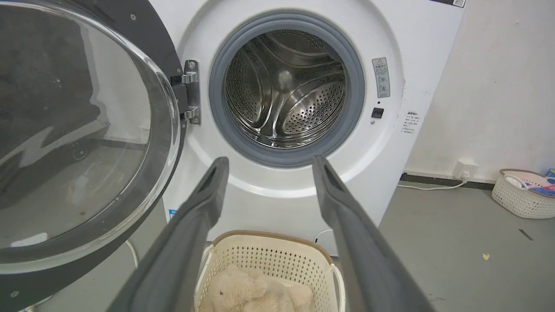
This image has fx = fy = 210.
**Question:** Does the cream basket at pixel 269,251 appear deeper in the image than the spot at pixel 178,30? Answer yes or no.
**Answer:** Yes

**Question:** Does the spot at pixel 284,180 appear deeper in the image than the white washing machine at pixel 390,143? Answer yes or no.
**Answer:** Yes

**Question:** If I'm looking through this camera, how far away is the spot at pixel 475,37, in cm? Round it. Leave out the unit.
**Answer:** 81

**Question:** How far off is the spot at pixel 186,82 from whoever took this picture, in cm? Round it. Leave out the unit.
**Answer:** 43

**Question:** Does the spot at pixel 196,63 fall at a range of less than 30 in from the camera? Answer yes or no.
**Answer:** Yes

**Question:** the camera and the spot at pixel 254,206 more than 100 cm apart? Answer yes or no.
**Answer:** No

